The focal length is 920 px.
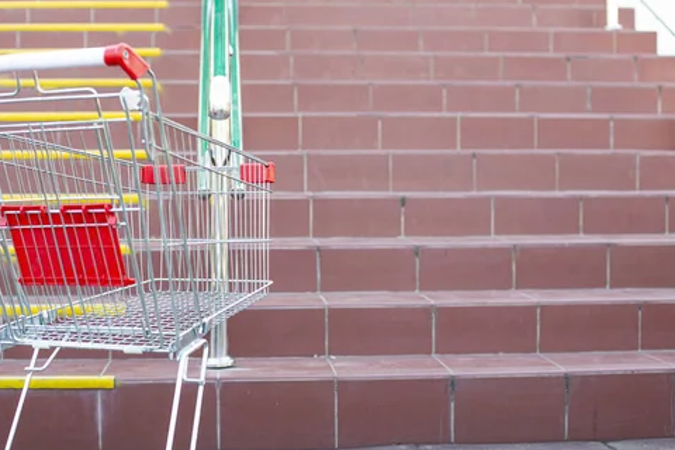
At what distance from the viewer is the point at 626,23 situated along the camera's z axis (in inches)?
225

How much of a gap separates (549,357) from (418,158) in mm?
1182

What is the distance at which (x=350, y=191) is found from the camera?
13.5 ft

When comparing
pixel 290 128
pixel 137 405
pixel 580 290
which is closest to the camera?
pixel 137 405

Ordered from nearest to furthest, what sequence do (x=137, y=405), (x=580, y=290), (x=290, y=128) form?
1. (x=137, y=405)
2. (x=580, y=290)
3. (x=290, y=128)

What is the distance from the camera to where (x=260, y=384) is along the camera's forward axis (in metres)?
3.02

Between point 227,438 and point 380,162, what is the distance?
159 centimetres

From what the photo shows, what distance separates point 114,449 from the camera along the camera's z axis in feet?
9.77

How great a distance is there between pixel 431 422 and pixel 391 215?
1.10 metres

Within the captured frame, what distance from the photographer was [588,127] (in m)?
4.52

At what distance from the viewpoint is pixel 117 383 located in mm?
2972

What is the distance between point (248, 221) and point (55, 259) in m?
1.52

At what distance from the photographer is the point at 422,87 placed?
471 cm

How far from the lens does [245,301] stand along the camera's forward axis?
8.16ft

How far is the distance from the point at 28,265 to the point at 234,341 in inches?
50.8

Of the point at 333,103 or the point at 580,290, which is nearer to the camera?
the point at 580,290

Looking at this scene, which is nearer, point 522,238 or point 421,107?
point 522,238

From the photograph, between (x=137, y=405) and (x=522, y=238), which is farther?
(x=522, y=238)

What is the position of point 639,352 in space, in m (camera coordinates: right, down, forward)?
(1.12, 0.47, 3.47)

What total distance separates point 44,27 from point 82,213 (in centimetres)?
355

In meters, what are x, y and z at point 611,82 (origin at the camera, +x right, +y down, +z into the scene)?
(1.47, -0.77, 5.02)

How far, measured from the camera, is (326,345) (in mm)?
3366

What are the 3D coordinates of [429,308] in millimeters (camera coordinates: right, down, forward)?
(339, 308, 3394)
